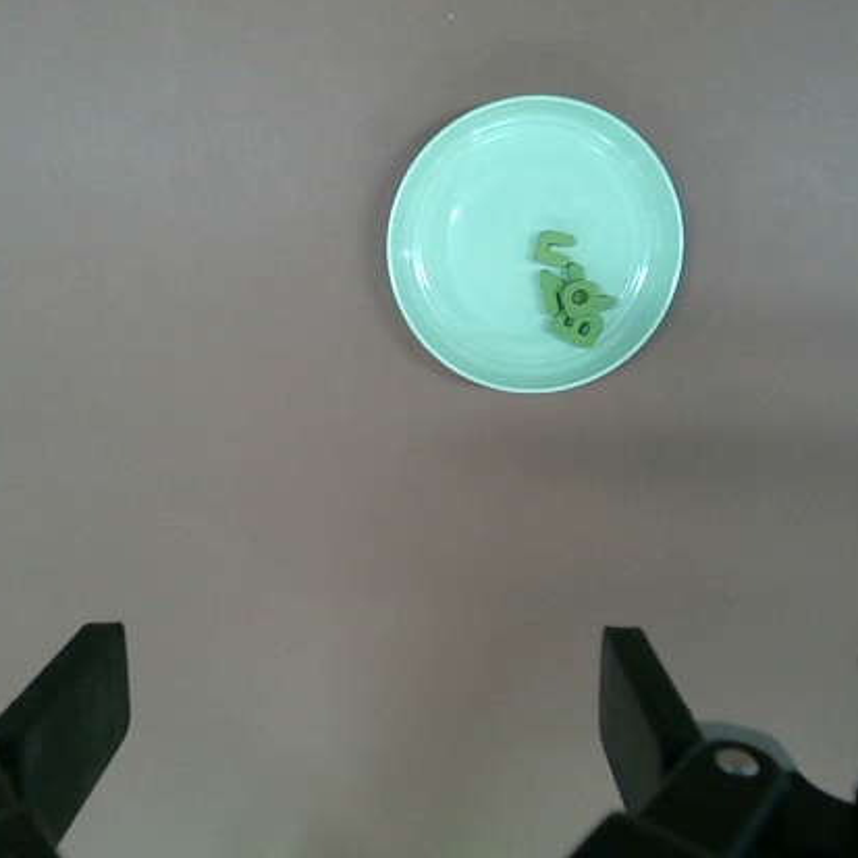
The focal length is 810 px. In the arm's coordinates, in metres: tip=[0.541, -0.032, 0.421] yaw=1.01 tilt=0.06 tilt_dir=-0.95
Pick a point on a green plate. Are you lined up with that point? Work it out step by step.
Green plate: pixel (524, 167)
Where the gripper would land: (414, 367)
Offset right in the picture ≈ 0.078 m
Offset up in the picture ≈ 0.140 m
Picture right, in the arm's axes = (cos(yaw), sin(yaw)) = (cos(1.01), sin(1.01)) = (0.532, 0.847)
Picture up, in the arm's axes = (-sin(yaw), cos(yaw)) = (-0.847, 0.532)
Move = offset right × picture right + offset up × picture up = 0.078 × (0.532, 0.847) + 0.140 × (-0.847, 0.532) = (-0.077, 0.141) m
Goal = tip + move = (0.541, -0.032) + (-0.077, 0.141) = (0.464, 0.109) m
Distance to move = √((-0.077)² + 0.141²) = 0.161 m
Lined up (within 0.02 m)? 0.161 ≥ 0.02, so no
